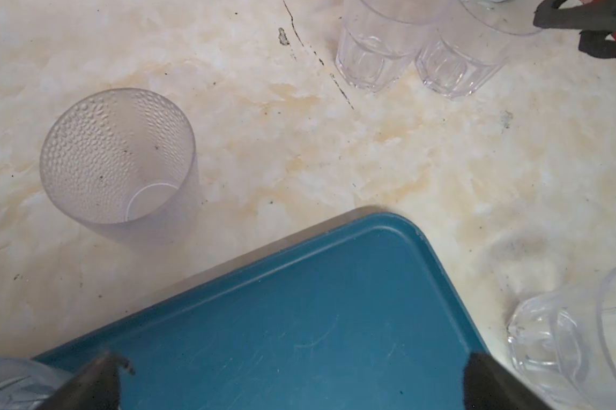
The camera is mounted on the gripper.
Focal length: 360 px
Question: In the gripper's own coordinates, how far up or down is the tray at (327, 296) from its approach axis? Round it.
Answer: 11 cm down

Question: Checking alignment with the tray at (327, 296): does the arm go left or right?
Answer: Right

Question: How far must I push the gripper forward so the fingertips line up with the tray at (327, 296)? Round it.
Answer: About 14 cm

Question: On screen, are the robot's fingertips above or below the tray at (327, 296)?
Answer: Below

